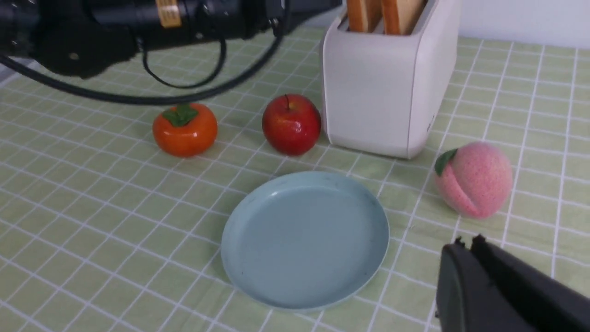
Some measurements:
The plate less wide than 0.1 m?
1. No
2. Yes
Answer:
1
